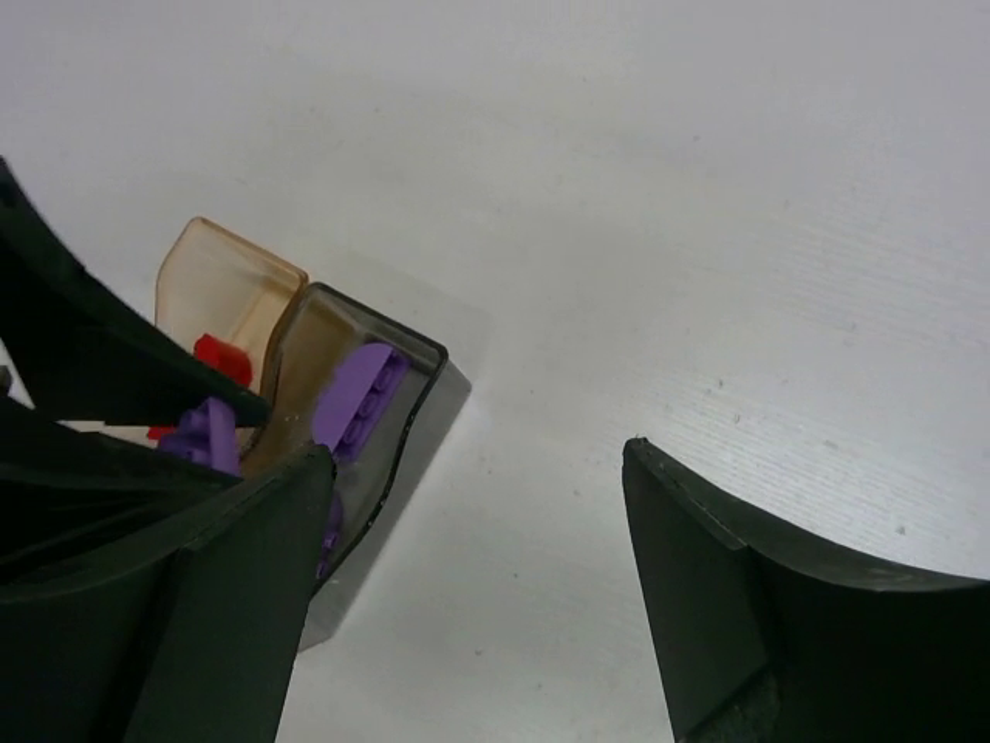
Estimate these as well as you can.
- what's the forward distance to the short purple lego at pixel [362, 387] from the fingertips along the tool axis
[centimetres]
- about 10.9 cm
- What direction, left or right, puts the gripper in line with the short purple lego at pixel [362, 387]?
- left
